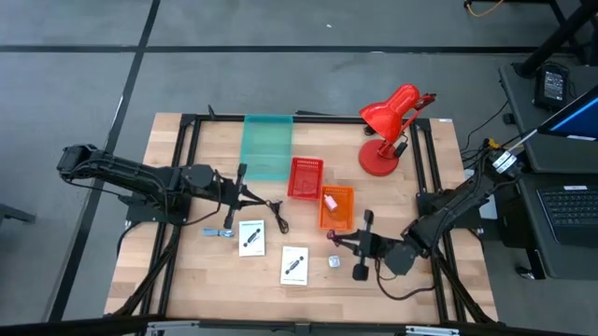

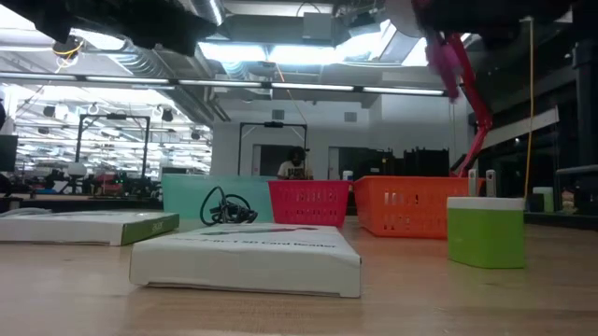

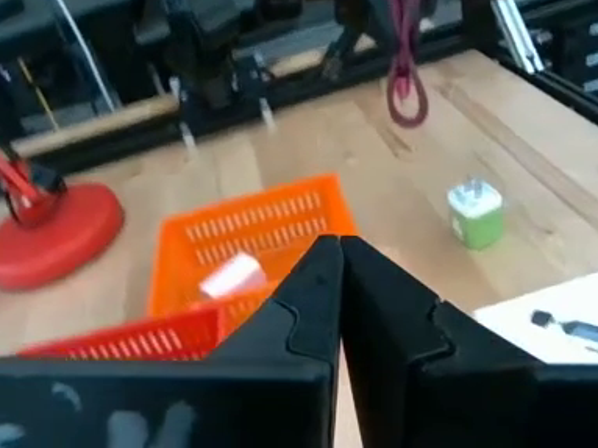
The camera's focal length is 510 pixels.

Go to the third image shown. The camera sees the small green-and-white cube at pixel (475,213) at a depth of 15in.
